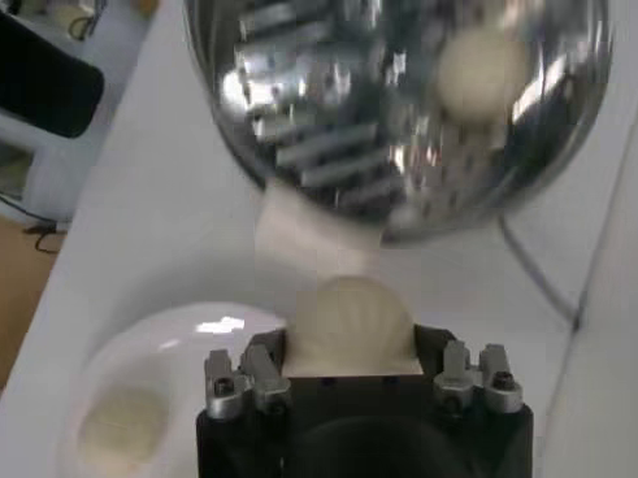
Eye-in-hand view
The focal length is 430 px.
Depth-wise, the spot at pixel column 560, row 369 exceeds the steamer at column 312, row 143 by 16.4 centimetres.
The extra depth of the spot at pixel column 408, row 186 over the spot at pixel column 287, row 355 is 11.5 centimetres.
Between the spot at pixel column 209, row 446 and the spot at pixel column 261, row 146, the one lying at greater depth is the spot at pixel column 261, row 146.
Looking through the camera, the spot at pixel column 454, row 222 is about 28.1 centimetres away.
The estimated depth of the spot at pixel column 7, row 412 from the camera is 45.4 centimetres.
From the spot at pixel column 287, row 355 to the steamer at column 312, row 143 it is 18.0 centimetres.
